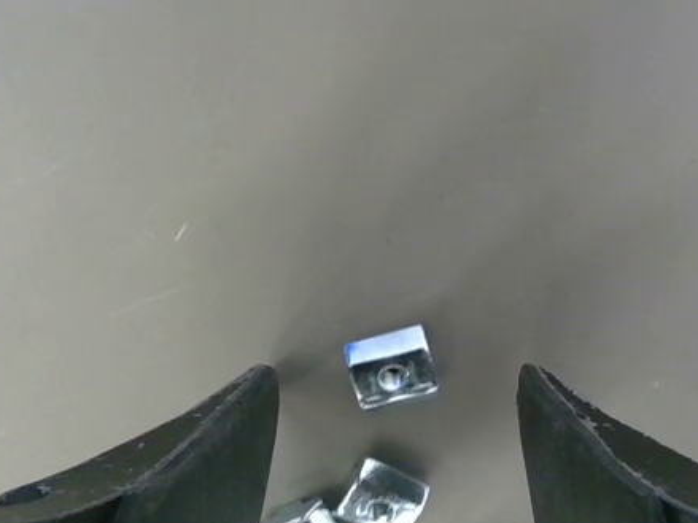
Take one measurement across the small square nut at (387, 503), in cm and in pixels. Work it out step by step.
True size ≈ 1.9 cm
Endpoints: (352, 486), (417, 518)
Apparent size = √((417 - 352)² + (518 - 486)²) = 72 px
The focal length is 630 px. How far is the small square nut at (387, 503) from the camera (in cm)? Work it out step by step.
Depth = focal length × true size / apparent size = 630 × 1.9 / 72 = 16.6 cm
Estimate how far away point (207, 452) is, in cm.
9.7
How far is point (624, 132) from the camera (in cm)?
14.0
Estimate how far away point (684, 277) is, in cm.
15.1
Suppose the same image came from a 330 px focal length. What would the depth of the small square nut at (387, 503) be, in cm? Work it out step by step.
Depth = focal length × true size / apparent size = 330 × 1.9 / 72 = 8.7 cm
